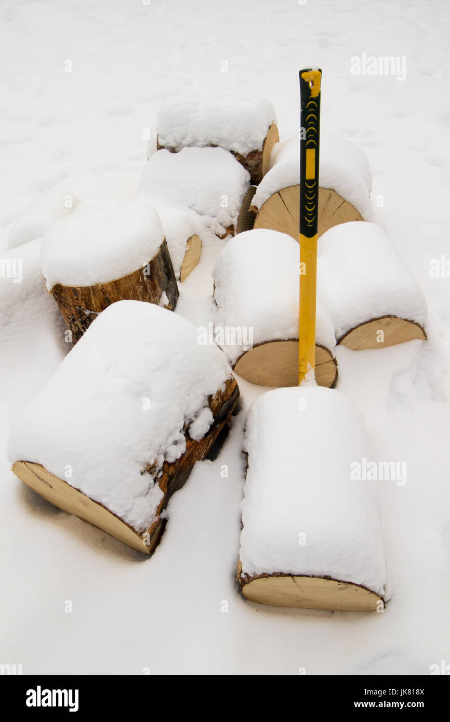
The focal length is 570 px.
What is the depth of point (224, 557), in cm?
104.6
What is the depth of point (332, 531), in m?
0.876
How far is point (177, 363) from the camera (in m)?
1.033
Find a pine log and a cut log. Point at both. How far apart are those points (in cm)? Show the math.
Pine log: at (166, 480), depth ~ 101.9 cm
Cut log: at (125, 419), depth ~ 95.2 cm
Difference across the image ~ 13.2 cm
Depth difference = 101.9 - 95.2 = 6.7 cm
Total distance = sqrt(difference across the image**2 + depth difference**2) = sqrt(13.2**2 + 6.7**2) = 14.8 cm
